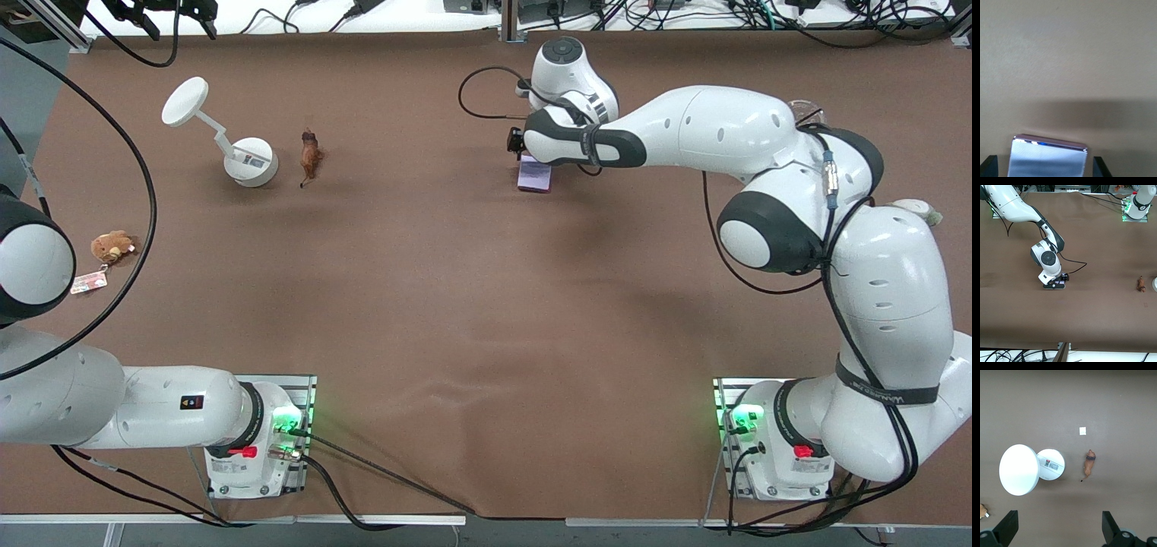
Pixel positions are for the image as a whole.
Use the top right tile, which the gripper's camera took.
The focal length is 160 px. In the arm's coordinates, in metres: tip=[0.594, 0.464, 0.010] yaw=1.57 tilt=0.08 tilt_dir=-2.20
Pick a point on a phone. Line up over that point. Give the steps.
Phone: at (1046, 172)
Spot straight below the gripper: (1047, 160)
Error right in the image: about 0.000 m
Error up in the image: about -0.010 m
Image right, in the arm's axes = (cos(yaw), sin(yaw)) = (cos(1.57), sin(1.57)) = (0.001, 1.000)
Image up, in the arm's axes = (-sin(yaw), cos(yaw)) = (-1.000, 0.001)
Move = error right * image right + error up * image up = 0.000 * (0.001, 1.000) + (-0.010) * (-1.000, 0.001) = (0.010, 0.000) m
New position = tip + move = (0.594, 0.464) + (0.010, 0.000) = (0.604, 0.464) m
Length of the move = sqrt(0.010^2 + 0.000^2) = 0.010 m
Lined up to begin with (within 0.02 m)? 0.010 < 0.02, so yes
